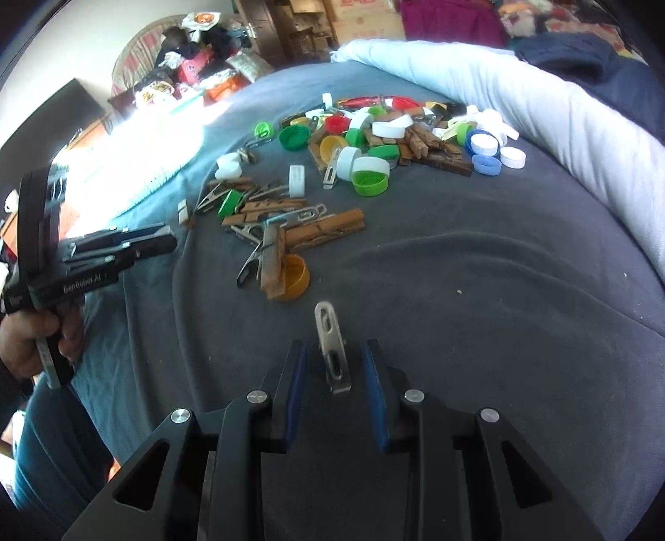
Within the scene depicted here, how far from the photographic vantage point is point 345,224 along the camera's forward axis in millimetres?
175

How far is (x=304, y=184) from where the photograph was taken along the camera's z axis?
0.756ft

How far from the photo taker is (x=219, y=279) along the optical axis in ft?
0.579

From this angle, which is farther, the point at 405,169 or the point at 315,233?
the point at 405,169

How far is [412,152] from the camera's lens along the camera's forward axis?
21.8 centimetres

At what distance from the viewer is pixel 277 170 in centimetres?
25.9

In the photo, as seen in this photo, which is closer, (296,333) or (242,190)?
(296,333)

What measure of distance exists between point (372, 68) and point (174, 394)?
3.028 feet

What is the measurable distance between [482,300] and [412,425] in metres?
0.092

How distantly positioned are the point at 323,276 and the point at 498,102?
338 millimetres

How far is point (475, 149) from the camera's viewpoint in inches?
8.23

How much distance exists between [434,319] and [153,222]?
31.4 cm

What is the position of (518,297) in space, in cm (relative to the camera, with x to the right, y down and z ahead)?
(10.8, 0.9, 12.0)

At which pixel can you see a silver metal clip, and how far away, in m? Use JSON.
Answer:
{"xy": [331, 347], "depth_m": 0.120}

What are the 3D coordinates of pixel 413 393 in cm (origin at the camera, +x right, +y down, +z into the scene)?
(2.6, 3.6, 7.4)

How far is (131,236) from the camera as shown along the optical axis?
0.189 meters

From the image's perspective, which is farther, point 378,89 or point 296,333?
point 378,89

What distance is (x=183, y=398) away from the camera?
125 mm
